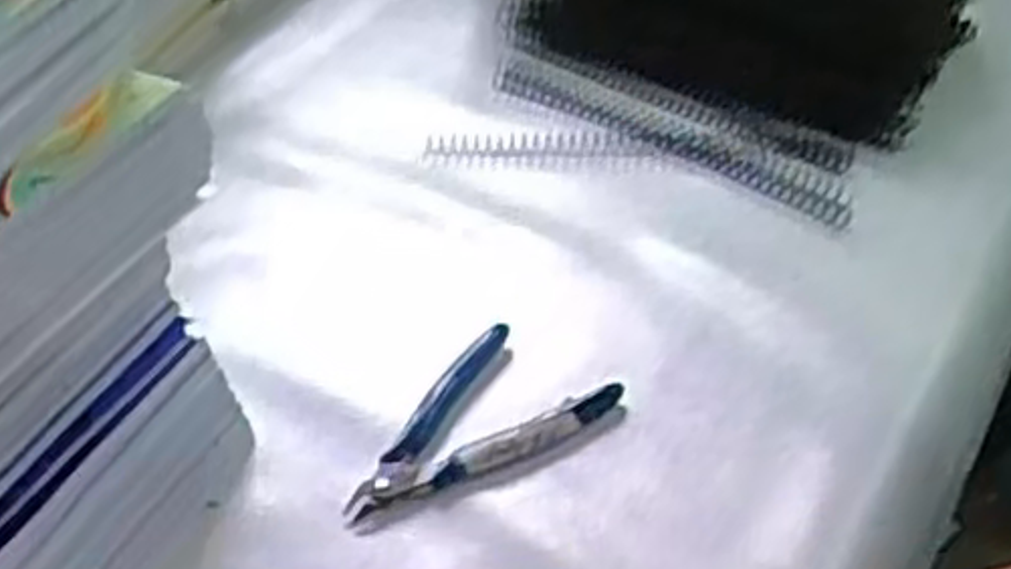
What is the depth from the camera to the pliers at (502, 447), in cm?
62.4
